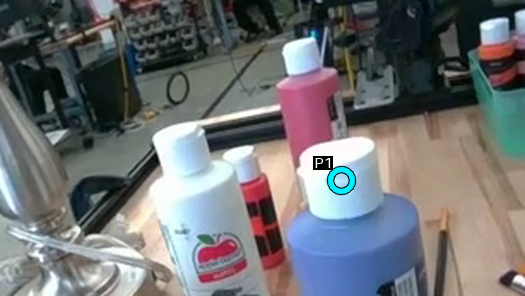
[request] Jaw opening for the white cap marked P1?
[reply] about 2.7 cm
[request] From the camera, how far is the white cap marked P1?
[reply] about 20.9 cm
